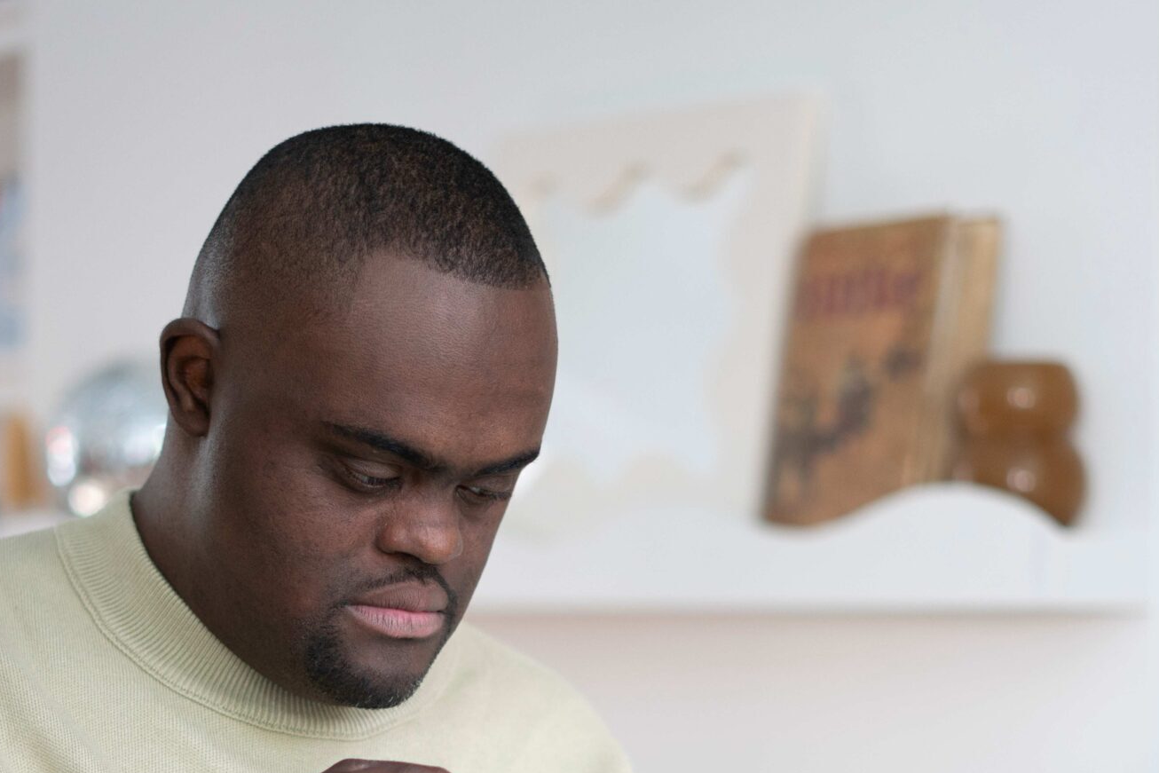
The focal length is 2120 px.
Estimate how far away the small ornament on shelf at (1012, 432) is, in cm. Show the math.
Endpoints: (1058, 362), (1059, 523)
Actual size: about 13.0 cm
Size in the image = sqrt((1059 - 1058)^2 + (523 - 362)^2) = 161 px
Distance = focal length * actual size / size in the image = 2120 * 13.0 / 161 = 171.2 cm
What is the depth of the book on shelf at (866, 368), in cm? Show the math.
Endpoints: (892, 219), (853, 512)
Actual size: about 25.3 cm
Size in the image = sqrt((892 - 853)^2 + (512 - 219)^2) = 296 px
Distance = focal length * actual size / size in the image = 2120 * 25.3 / 296 = 181.2 cm
